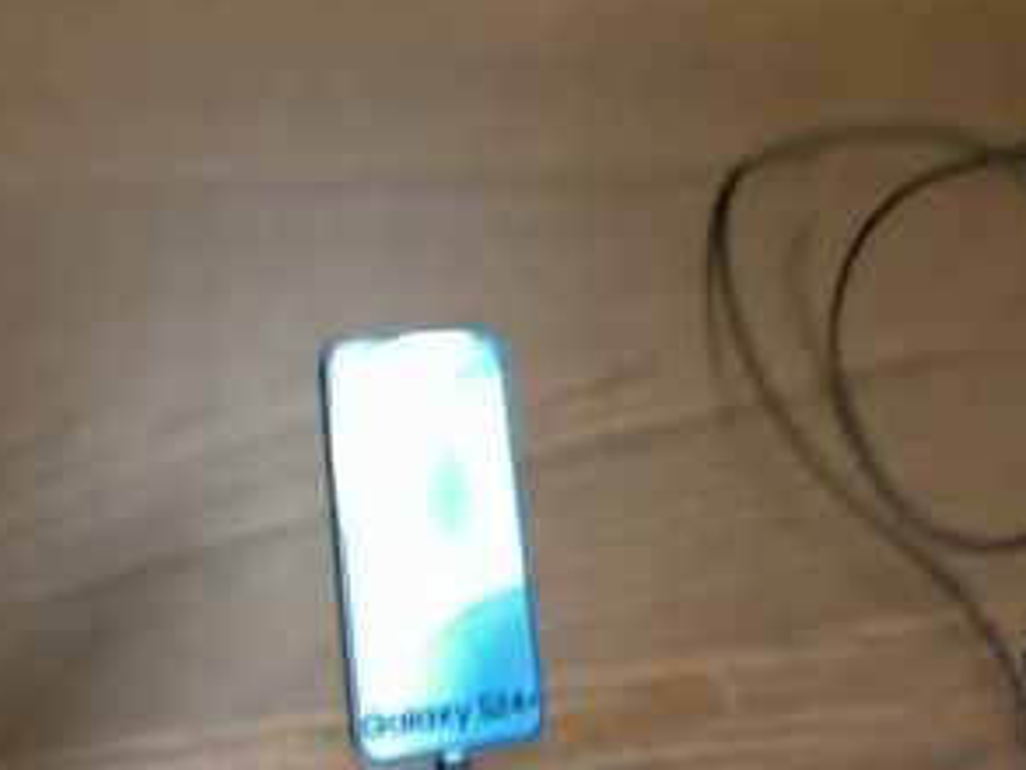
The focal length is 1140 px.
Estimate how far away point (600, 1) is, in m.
0.547
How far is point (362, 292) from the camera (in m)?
0.476
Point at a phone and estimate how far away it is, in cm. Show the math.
Location: (421, 453)
Edge pixels: (410, 335), (452, 749)
Span in the image = √((452 - 410)² + (749 - 335)²) = 416 px
Physical span ≈ 16.0 cm
Distance from the camera = focal length × physical span / span in the image = 1140 × 16.0 / 416 = 43.8 cm
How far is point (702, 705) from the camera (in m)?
0.472
